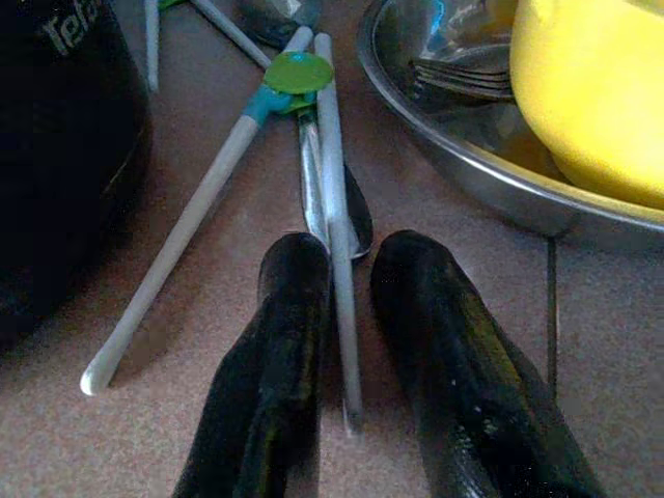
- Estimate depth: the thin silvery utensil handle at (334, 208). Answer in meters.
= 0.119
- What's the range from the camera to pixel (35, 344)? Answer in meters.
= 0.103
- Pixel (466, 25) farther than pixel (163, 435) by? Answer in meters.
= 0.056
